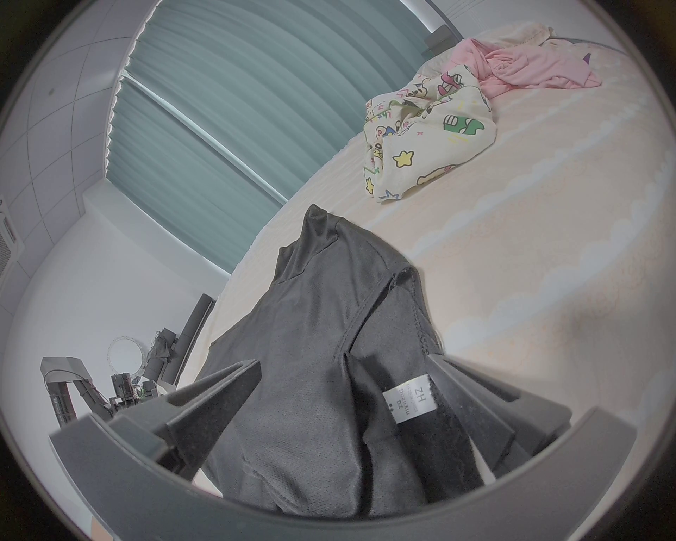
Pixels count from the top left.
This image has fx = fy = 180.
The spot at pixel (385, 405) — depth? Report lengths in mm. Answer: 84
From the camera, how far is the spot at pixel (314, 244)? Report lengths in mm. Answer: 273
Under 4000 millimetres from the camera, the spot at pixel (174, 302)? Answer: Yes.
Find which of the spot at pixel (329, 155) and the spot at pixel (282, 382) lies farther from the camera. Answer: spot at pixel (329, 155)
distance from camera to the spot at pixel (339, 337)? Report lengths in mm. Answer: 141
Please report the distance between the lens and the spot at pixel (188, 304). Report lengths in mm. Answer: 1939
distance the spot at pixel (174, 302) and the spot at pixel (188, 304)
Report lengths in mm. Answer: 191
